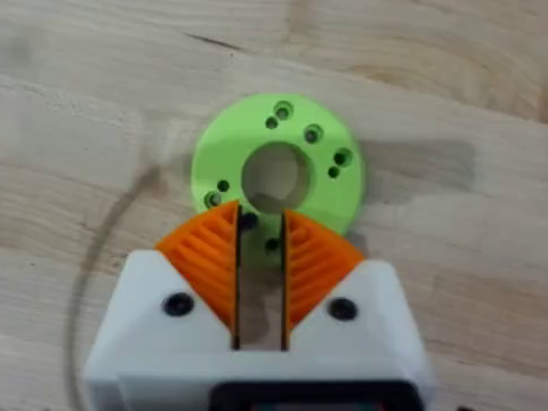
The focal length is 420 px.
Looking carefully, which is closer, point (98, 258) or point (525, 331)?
point (98, 258)

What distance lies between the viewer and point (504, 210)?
23.9 centimetres

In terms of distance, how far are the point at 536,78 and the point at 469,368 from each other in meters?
0.165

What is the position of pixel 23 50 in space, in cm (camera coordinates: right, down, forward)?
(-13.4, -8.3, 21.5)

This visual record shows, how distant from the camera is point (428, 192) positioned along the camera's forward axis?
0.236 metres

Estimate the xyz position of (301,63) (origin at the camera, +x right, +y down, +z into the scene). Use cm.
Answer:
(1.5, -7.7, 22.7)

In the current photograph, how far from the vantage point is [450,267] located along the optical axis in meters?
0.238

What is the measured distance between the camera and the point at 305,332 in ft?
0.392

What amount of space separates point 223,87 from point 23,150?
0.113m

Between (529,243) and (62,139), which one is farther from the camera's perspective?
(529,243)

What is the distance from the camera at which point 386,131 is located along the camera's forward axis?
23.2cm

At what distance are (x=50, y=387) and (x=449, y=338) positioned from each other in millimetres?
221

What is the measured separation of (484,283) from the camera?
24.0 centimetres

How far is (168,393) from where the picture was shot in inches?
4.12

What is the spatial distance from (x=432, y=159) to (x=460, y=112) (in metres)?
0.030

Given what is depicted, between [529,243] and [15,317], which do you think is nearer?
[15,317]

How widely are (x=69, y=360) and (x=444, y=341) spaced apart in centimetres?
20.7

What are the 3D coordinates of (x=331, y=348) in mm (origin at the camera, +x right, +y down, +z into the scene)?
(15, 38, 114)

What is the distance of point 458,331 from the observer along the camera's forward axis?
0.787 ft

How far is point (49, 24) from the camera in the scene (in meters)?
0.216

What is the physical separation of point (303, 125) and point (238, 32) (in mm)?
67
